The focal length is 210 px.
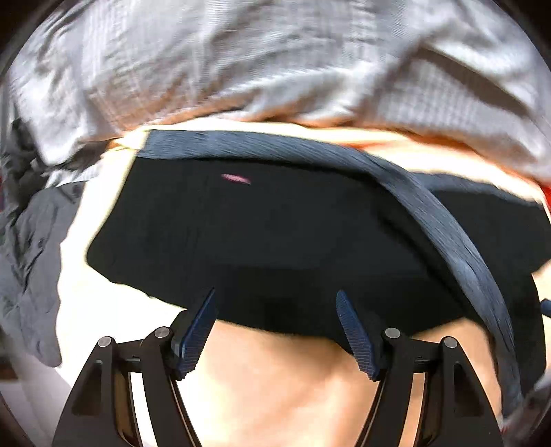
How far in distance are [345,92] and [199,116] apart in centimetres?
20.0

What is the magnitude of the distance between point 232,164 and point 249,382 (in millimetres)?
220

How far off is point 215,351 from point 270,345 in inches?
1.94

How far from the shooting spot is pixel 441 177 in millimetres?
205

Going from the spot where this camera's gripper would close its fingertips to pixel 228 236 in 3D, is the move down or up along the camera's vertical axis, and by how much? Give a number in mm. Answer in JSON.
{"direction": "up", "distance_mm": 32}

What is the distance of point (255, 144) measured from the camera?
0.219 m

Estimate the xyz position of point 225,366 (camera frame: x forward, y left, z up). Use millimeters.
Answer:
(152, 42, -114)

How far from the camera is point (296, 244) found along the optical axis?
0.191 m

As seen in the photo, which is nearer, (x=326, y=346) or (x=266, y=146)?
(x=326, y=346)

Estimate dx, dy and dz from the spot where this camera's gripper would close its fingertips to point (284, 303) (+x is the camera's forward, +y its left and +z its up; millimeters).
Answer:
(42, -9, -25)

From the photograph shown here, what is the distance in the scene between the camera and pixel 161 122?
25.7 centimetres

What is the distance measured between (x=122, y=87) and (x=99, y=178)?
15.4 cm

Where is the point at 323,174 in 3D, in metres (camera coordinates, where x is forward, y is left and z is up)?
(0.221, -0.054, 0.064)

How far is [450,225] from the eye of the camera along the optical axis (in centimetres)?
14.7

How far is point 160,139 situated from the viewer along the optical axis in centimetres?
23.4

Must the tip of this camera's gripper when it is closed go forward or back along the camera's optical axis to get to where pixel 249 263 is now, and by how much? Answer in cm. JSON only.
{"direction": "forward", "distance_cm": 5.5}

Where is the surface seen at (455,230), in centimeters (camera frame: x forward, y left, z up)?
(14.4, -17.0, 0.2)

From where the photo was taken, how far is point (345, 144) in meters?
0.241

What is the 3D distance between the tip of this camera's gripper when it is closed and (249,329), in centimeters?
6.1

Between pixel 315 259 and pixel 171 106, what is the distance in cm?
28.8

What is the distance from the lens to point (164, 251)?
0.189 metres

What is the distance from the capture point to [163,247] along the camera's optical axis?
0.191 metres

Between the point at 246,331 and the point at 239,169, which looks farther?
the point at 239,169

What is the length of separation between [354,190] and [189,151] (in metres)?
0.197
